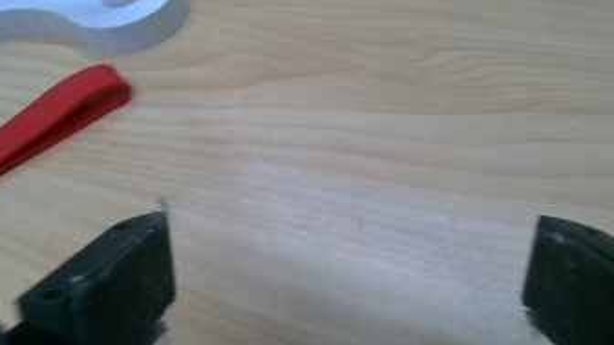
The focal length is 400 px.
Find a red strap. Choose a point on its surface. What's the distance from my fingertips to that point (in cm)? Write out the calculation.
Where the fingertips would meet: at (345, 240), depth ~ 11.2 cm
Red strap: at (92, 92), depth ~ 16.5 cm
Ahead = object depth - fingertip depth = 16.5 - 11.2 = 5.3 cm
Right of the fingertips ~ -10.1 cm
Down from the fingertips ~ -5.9 cm
Total distance = sqrt(ahead**2 + right**2 + down**2) = sqrt(5.3**2 + (-10.1)**2 + (-5.9)**2) = 12.8 cm
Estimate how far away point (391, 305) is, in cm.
12.8
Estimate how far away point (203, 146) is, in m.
0.16
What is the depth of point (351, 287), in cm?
13.2
